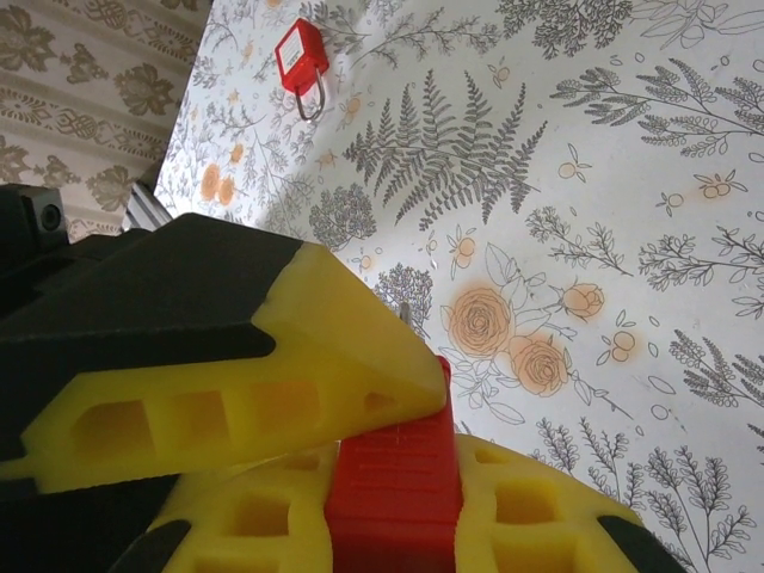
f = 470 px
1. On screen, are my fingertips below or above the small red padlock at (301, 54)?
Below.
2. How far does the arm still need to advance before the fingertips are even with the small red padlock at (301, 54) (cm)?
34.2 centimetres.
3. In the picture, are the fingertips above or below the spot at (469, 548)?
Above.
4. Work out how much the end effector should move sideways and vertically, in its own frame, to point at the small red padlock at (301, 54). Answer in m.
Left 0.065 metres, then up 0.083 metres.
